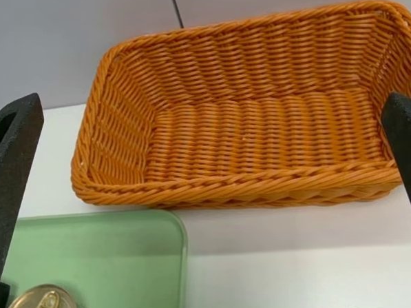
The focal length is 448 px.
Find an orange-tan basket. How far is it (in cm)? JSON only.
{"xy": [266, 103], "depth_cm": 47.5}
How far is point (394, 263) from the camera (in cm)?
34.8
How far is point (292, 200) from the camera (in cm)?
39.4
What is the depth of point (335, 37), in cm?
43.1
